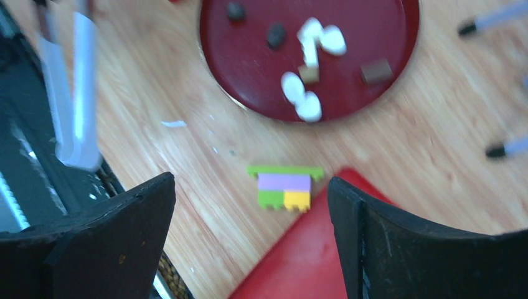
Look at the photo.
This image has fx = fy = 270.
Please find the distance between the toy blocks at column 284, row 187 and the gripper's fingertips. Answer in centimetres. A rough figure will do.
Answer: The toy blocks at column 284, row 187 is 19cm away.
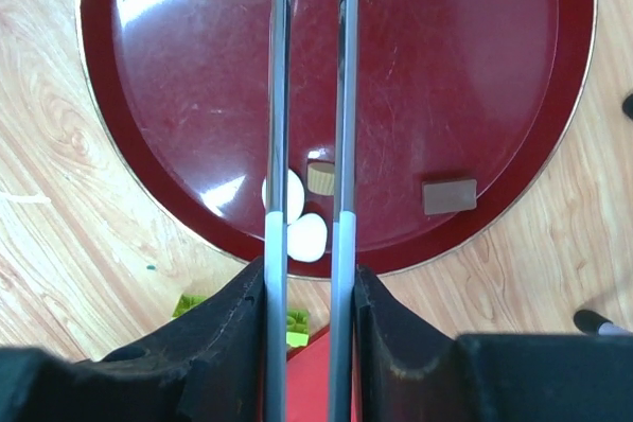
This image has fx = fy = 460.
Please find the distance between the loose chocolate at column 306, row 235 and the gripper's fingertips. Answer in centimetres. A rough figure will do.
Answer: The loose chocolate at column 306, row 235 is 16cm away.
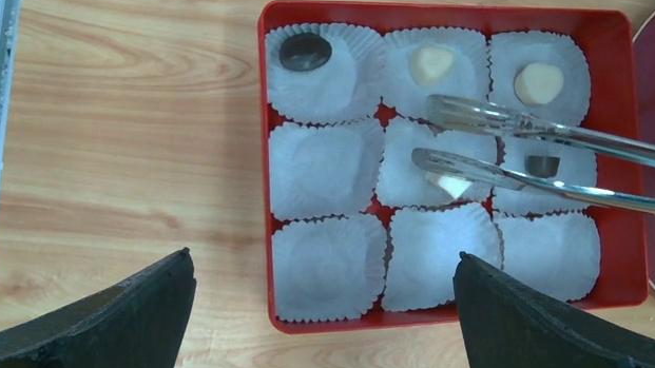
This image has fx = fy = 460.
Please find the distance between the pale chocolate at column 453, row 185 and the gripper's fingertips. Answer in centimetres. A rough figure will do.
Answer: The pale chocolate at column 453, row 185 is 20cm away.
